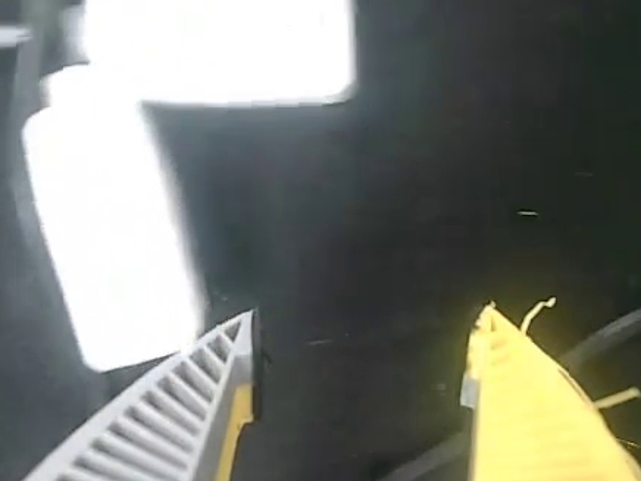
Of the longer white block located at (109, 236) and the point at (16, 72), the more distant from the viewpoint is the point at (16, 72).
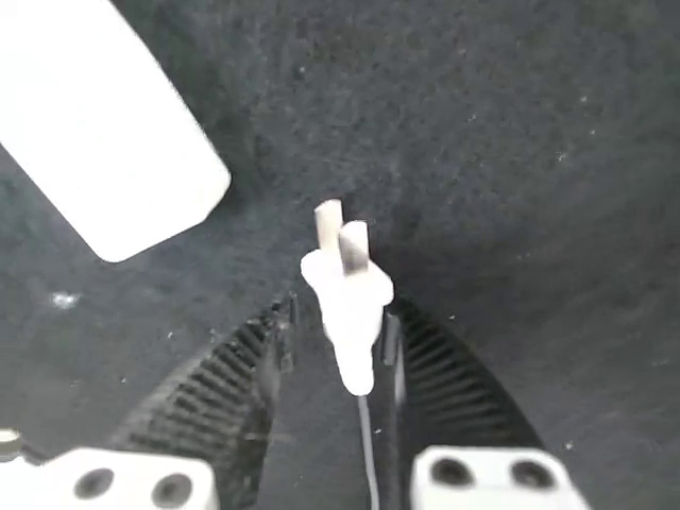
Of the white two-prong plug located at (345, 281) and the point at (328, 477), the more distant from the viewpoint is the point at (328, 477).
